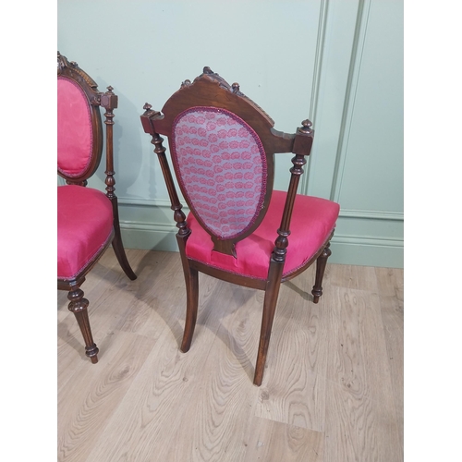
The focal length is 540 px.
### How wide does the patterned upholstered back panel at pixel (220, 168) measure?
24 cm.

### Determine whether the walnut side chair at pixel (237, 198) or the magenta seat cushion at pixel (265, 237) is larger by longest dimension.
The walnut side chair.

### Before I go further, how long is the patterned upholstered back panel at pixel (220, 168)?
36 cm.

